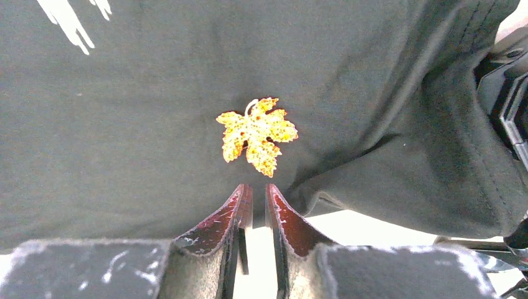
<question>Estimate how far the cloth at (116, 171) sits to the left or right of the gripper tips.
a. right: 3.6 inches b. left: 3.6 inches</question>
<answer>b</answer>
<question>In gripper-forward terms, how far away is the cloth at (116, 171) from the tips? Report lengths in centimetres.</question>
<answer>2.1 centimetres</answer>
